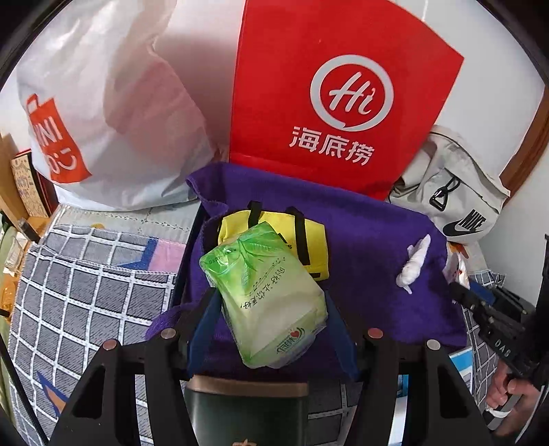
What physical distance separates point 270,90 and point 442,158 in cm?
25.4

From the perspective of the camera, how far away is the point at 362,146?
0.203 metres

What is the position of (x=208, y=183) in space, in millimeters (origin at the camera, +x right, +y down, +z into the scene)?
(-66, -58, 210)

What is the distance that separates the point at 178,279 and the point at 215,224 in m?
0.061

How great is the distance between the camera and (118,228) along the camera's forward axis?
0.645 feet

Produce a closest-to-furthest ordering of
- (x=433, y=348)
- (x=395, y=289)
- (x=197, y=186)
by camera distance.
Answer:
(x=433, y=348)
(x=197, y=186)
(x=395, y=289)

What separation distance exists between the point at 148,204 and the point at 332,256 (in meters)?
0.214

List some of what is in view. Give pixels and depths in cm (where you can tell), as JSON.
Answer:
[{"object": "green tissue pack", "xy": [268, 295], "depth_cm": 10.6}, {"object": "white crumpled tissue", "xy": [413, 265], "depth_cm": 20.9}, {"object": "purple towel", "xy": [371, 247], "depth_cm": 25.1}, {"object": "grey checked sheet", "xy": [85, 287]}, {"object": "small yellow pouch", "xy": [308, 240], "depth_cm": 20.8}, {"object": "red paper bag", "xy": [329, 92], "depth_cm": 15.7}]

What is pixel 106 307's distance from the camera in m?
0.152

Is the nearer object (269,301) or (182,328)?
(182,328)

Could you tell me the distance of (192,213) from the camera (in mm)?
233

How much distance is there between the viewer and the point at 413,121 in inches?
6.52

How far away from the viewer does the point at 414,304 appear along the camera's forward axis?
0.700 ft

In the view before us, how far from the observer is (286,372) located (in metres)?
0.134

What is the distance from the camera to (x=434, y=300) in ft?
0.698

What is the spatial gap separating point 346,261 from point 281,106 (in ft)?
0.597

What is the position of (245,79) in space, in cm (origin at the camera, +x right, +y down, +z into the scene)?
(-2.4, -14.8, 15.4)

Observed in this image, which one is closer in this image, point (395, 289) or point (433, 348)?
point (433, 348)
